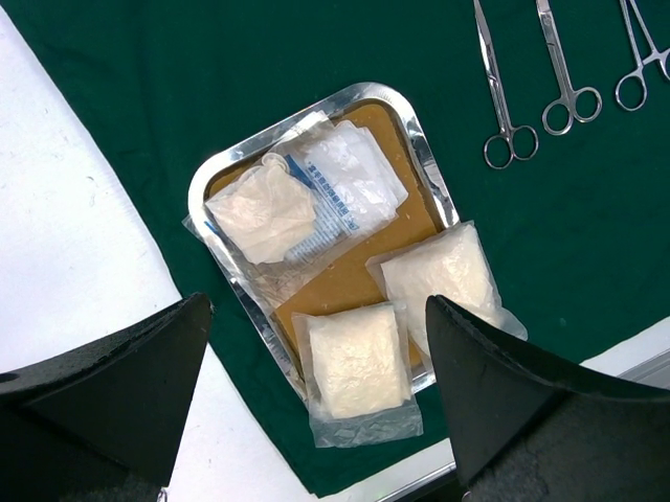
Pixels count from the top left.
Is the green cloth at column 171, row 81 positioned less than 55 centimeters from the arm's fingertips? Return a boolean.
true
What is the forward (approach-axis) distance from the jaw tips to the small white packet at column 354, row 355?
Something like 7.2 centimeters.
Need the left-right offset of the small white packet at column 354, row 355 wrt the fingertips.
Should be 2.2 centimeters to the right.
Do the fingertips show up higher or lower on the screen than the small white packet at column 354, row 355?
In the picture, the fingertips appear higher than the small white packet at column 354, row 355.
